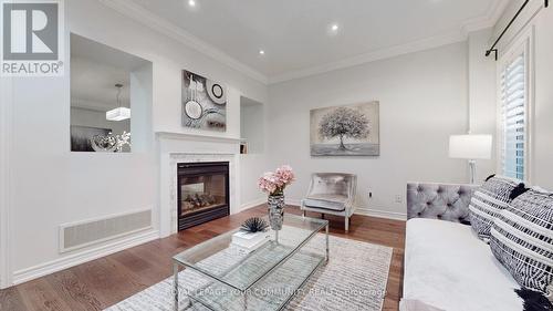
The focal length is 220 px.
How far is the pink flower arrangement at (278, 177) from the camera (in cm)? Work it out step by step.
Opposite edges: (259, 187), (294, 173)
Real span ~ 32.8 cm
Apparent span = sqrt((294 - 259)**2 + (187 - 173)**2) = 38 px
Depth = focal length * real span / apparent span = 220 * 32.8 / 38 = 189.9 cm
